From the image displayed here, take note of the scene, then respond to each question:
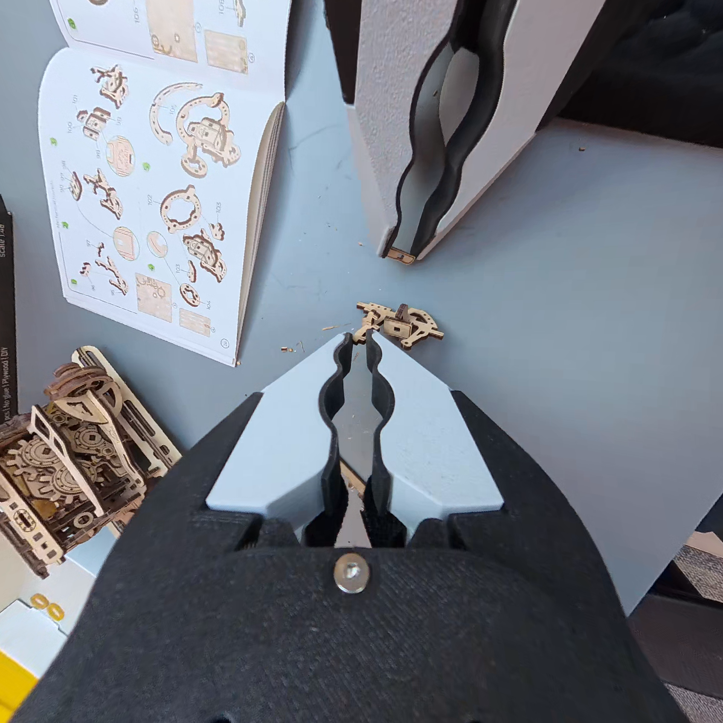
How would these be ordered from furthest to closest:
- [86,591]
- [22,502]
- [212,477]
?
[86,591] → [22,502] → [212,477]

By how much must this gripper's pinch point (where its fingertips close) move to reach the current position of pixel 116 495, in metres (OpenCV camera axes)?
(-0.168, 0.107, 0.056)

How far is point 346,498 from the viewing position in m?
0.207

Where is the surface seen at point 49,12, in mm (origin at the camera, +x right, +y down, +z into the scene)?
(-181, -203, 176)

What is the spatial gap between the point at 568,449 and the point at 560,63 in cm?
16.7

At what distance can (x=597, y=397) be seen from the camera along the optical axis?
0.158 m

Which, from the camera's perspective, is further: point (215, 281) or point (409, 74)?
point (215, 281)

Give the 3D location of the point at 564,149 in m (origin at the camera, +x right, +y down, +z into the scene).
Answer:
(0.092, -0.096, 0.138)

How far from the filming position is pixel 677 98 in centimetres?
11.4

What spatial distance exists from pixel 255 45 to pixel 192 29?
0.118 ft

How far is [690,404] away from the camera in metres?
0.149

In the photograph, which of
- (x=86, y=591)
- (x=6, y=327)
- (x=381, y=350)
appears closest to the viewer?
(x=381, y=350)

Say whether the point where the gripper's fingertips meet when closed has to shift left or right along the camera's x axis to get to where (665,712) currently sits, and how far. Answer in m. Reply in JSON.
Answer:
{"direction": "right", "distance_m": 0.041}

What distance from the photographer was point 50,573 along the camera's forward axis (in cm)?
30.5

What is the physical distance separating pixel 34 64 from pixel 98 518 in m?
0.278

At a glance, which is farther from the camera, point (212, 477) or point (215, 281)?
point (215, 281)

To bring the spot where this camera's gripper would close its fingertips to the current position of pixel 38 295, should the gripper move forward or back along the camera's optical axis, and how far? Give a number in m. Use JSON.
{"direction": "forward", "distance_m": 0.075}

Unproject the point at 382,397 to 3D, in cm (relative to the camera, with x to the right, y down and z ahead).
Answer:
(0.7, 1.2, 10.3)

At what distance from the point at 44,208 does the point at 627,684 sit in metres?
0.339

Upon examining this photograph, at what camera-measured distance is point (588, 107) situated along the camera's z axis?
12.6 cm

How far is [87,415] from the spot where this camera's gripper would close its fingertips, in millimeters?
176

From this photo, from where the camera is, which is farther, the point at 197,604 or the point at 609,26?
the point at 609,26

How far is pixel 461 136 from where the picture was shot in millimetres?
110

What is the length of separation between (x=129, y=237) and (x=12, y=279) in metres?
0.127

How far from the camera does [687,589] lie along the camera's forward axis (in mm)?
328

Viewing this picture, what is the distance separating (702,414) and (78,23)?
388 mm

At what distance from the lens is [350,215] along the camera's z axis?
0.543 ft
